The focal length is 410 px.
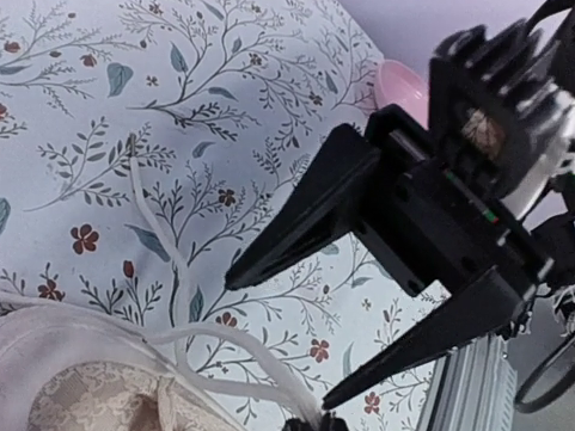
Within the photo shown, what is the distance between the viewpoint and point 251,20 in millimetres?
394

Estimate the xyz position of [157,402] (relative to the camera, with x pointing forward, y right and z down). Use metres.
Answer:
(0.148, -0.054, 0.075)

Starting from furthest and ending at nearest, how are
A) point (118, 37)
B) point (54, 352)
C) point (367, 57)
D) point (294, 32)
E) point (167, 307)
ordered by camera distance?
1. point (367, 57)
2. point (294, 32)
3. point (118, 37)
4. point (167, 307)
5. point (54, 352)

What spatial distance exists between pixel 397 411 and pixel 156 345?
0.201 m

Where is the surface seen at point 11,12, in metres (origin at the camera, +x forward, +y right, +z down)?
(0.215, -0.193, -0.140)

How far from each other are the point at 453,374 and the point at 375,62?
433mm

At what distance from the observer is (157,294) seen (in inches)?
8.47

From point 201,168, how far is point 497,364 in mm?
406

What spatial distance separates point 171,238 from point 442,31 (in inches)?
21.45

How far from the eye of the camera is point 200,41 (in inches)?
12.88

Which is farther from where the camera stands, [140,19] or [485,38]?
[140,19]

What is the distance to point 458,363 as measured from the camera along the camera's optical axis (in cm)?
37.2

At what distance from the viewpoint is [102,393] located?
0.447ft

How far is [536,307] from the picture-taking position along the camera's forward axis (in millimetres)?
594

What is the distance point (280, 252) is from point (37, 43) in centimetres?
21.9

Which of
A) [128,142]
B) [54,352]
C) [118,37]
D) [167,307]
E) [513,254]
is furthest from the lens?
[118,37]

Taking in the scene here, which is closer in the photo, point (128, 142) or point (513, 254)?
point (513, 254)

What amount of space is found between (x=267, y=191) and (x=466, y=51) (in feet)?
0.747

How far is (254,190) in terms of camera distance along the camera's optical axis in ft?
0.971

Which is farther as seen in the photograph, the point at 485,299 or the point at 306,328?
the point at 306,328

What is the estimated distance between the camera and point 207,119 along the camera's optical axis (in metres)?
0.294

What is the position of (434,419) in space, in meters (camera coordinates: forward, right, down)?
(0.314, 0.129, 0.182)

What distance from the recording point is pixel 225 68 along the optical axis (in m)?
0.333
